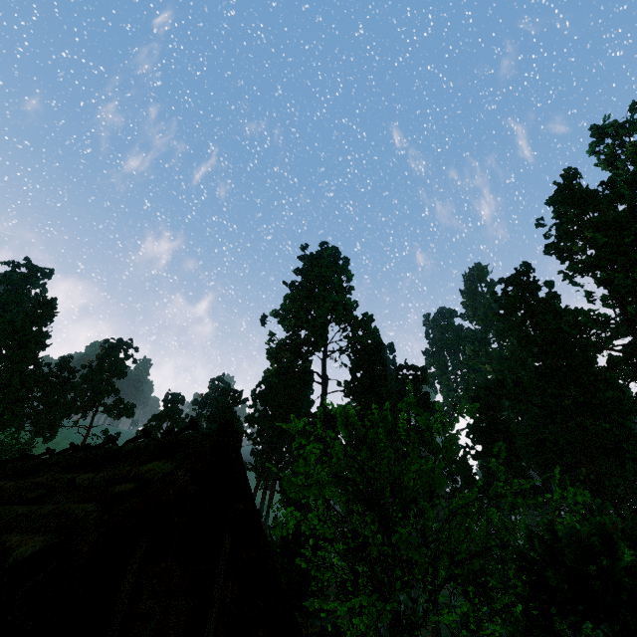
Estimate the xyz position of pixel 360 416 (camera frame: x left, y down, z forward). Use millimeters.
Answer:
(-5375, 12457, 40469)

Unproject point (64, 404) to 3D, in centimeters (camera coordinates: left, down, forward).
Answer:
(4119, 1395, 5159)

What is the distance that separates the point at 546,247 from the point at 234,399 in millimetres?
47740

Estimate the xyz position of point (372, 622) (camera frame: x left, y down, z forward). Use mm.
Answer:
(-820, 4594, 4812)

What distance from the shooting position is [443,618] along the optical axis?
5.81 meters

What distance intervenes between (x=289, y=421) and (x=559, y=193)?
48199 millimetres

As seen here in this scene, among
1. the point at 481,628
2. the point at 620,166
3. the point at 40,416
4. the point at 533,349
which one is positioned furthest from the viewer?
the point at 533,349

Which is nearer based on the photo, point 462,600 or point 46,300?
point 462,600

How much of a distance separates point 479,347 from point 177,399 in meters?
62.7

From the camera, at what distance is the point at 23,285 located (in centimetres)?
5988

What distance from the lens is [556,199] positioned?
37.0 m

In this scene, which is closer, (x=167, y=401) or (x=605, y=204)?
(x=605, y=204)

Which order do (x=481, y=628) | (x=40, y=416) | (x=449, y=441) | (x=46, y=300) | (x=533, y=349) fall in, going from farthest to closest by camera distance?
(x=533, y=349) → (x=46, y=300) → (x=40, y=416) → (x=481, y=628) → (x=449, y=441)

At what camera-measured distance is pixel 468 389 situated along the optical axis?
65.4 metres

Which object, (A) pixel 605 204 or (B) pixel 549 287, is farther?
(B) pixel 549 287

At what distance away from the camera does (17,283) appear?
193 feet

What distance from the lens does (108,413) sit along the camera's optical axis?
4978 cm

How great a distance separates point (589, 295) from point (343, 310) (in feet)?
99.2

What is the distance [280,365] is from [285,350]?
15201mm

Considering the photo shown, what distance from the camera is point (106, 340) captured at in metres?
56.2

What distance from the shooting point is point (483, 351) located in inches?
2689

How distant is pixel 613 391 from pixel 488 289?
181ft

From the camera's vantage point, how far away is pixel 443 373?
7875cm
